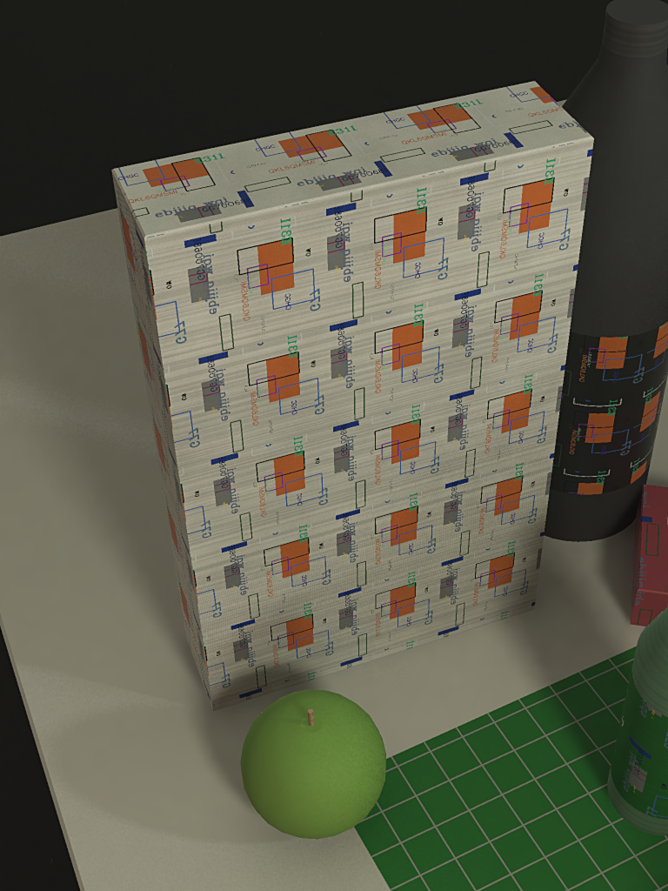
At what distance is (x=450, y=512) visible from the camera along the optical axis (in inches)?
25.92

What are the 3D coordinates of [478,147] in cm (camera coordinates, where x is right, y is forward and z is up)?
(5.9, 53.1, 12.1)

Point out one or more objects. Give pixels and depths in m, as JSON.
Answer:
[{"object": "bottle", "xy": [617, 283], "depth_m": 0.649}]

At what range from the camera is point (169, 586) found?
2.494ft

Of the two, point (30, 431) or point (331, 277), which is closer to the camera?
point (331, 277)

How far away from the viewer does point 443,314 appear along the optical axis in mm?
569

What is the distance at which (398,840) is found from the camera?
0.637 metres

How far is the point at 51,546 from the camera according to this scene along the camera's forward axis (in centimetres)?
78.6

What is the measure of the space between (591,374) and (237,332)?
0.773 ft

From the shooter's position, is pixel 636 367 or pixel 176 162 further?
pixel 636 367

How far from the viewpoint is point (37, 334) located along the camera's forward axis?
0.938 metres

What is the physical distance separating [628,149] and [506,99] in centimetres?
8.4

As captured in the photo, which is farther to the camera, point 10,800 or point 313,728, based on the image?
point 10,800

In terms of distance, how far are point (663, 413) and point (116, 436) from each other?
0.360 m

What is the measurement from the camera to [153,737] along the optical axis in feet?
2.246

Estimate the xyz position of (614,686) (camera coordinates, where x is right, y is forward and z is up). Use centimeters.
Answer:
(15.1, 70.1, -13.0)

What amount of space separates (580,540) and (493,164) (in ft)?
1.034

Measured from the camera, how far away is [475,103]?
55.8cm
